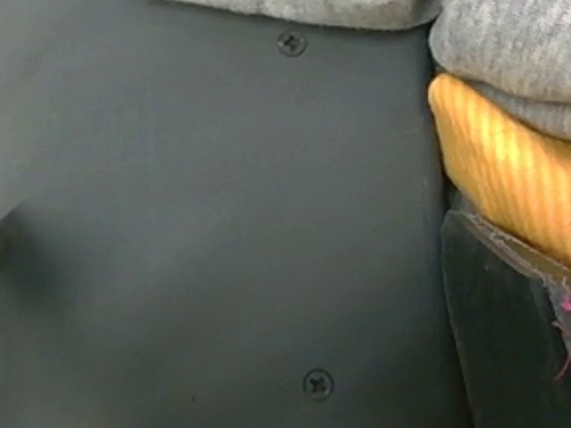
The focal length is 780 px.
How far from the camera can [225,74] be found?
150 mm

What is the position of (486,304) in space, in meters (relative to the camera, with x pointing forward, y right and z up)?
(0.128, 0.032, -0.014)

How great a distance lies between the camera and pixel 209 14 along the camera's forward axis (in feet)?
0.493

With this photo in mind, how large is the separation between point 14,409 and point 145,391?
0.025 m

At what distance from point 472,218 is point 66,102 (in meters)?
0.079

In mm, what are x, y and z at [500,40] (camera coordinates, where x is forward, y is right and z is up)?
(132, 36, 29)

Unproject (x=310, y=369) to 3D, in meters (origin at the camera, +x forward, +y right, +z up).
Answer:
(0.150, 0.004, -0.029)

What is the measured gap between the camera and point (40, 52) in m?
0.148

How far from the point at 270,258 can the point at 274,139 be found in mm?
23

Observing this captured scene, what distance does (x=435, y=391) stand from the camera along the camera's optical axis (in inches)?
5.97

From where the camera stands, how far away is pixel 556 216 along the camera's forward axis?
5.23 inches

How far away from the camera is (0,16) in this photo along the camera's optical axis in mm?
147

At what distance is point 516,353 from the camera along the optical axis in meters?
0.117

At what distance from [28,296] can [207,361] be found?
0.036m

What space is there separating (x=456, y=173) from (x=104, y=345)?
0.242 ft

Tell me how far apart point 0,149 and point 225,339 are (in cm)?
5.7

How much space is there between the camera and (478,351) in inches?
5.22

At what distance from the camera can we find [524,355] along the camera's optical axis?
11.4cm
